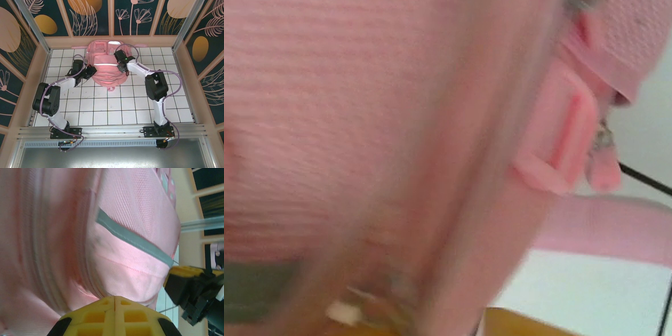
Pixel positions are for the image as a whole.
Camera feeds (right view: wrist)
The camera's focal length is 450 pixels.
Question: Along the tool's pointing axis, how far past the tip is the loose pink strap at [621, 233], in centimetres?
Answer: 10.7

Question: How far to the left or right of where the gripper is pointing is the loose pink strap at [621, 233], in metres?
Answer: right by 0.084

